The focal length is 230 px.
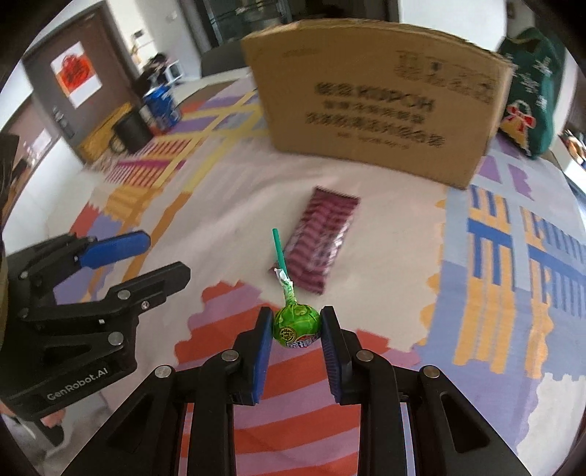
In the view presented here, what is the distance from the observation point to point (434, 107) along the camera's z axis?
12.9cm

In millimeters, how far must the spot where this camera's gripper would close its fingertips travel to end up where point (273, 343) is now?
43

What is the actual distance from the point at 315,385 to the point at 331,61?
0.805ft

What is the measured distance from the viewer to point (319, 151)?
0.764ft

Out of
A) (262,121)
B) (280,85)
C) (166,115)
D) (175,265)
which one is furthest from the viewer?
(166,115)

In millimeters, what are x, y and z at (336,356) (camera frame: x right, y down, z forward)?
(15, 38, 76)

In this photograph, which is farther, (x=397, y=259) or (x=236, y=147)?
(x=236, y=147)

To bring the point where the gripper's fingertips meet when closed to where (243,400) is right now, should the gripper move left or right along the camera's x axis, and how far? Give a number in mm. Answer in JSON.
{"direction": "left", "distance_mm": 19}

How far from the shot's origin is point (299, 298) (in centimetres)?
16.9

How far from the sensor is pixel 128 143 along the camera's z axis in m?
0.377

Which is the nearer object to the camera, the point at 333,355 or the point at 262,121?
the point at 333,355

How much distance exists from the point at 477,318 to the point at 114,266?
0.398 meters

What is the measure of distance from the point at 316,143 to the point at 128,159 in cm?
46.6

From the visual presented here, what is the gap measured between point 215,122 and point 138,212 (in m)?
0.220

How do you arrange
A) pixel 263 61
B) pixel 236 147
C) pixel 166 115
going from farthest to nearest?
pixel 166 115, pixel 236 147, pixel 263 61

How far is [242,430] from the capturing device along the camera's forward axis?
0.406 ft

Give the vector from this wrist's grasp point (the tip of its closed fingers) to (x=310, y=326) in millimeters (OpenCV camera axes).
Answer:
(5, -2, -27)

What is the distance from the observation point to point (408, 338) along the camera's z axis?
13.9 cm

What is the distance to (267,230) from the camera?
0.672 feet

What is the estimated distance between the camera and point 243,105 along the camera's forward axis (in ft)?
1.223

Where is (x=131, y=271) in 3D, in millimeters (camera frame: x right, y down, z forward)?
(-196, 23, 215)

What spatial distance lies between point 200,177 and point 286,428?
0.293 meters

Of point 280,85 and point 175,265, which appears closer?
point 175,265

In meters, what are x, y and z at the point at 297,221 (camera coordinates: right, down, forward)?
(0.001, -0.028, 0.203)

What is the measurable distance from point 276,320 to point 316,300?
0.063 meters

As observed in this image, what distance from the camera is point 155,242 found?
229 mm

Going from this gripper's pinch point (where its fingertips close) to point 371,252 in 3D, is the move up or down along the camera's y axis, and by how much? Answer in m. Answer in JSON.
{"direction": "up", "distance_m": 0.037}
